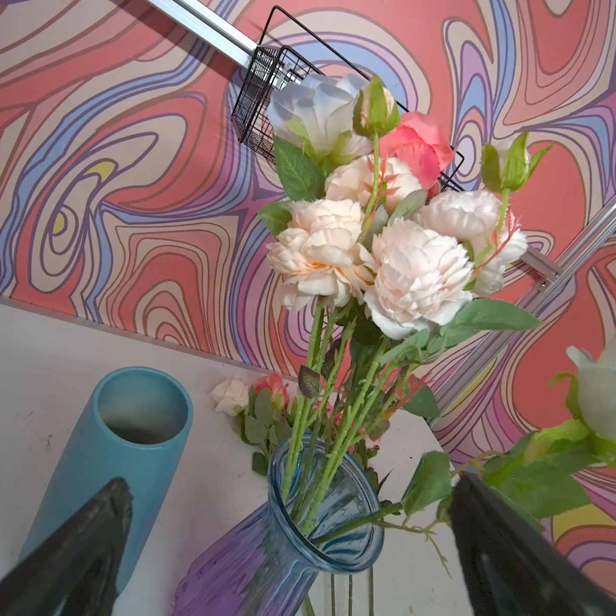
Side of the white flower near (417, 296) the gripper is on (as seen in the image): left
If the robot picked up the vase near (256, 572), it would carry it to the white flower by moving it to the right in the frame.
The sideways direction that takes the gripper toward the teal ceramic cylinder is left.
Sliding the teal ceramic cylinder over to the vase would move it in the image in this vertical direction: down.
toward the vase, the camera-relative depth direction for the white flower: farther
